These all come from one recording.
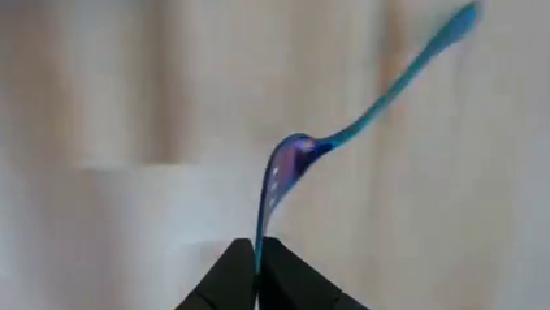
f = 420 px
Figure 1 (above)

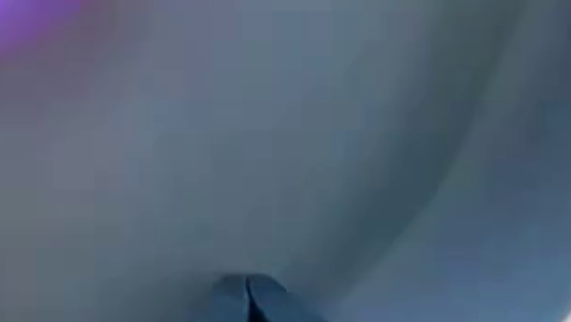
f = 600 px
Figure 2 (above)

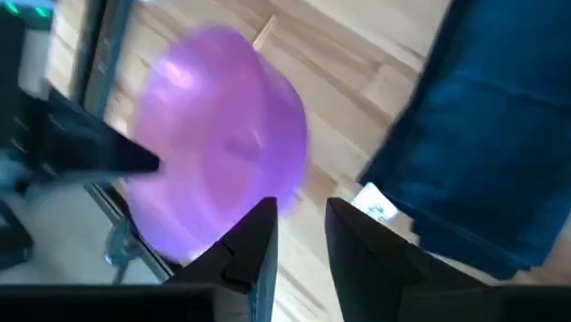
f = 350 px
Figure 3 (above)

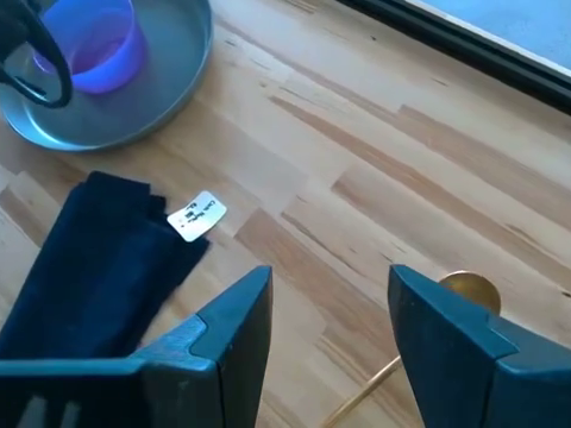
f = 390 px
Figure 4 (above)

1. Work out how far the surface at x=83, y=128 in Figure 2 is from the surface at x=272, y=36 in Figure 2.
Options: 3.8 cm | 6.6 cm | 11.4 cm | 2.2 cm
3.8 cm
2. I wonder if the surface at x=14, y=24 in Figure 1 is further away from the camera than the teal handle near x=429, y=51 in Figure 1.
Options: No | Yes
No
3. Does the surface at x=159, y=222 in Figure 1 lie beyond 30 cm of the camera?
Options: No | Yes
No
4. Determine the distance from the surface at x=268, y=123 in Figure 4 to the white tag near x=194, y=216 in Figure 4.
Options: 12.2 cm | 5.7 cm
12.2 cm
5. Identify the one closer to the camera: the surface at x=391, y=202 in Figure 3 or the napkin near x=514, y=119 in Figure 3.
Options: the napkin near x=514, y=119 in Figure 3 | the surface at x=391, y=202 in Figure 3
the napkin near x=514, y=119 in Figure 3
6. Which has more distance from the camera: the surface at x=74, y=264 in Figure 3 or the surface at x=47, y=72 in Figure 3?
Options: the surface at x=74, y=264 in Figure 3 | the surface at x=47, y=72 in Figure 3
the surface at x=74, y=264 in Figure 3
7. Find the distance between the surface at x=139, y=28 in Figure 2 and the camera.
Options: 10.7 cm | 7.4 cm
10.7 cm
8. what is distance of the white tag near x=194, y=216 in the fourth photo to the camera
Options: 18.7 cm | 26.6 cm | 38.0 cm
38.0 cm
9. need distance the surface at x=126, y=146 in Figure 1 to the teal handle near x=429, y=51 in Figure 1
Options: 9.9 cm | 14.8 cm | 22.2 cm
14.8 cm
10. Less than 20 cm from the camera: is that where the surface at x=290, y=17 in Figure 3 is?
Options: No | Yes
No
